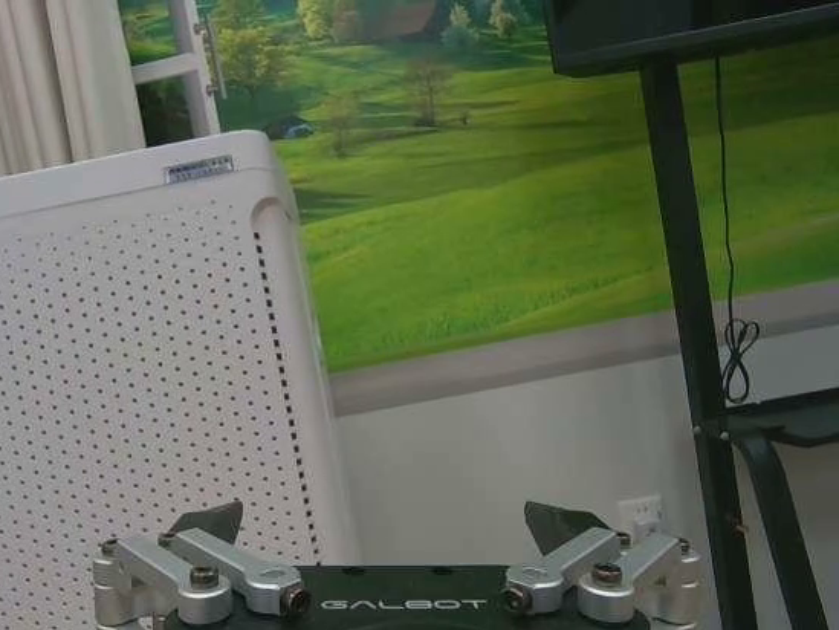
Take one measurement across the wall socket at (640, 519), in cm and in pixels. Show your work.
Real span ≈ 7.8 cm
Edges: (619, 519), (662, 519)
Span in pixels = 662 − 619 = 43 px
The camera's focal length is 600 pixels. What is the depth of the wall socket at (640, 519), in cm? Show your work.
Depth = focal length × real span ÷ span in pixels = 600 × 7.8 ÷ 43 = 108.8 cm
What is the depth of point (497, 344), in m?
1.124
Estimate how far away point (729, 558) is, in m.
0.996
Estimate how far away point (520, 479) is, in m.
1.140
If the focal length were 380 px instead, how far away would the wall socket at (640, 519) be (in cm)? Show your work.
Depth = focal length × real span ÷ span in pixels = 380 × 7.8 ÷ 43 = 68.9 cm
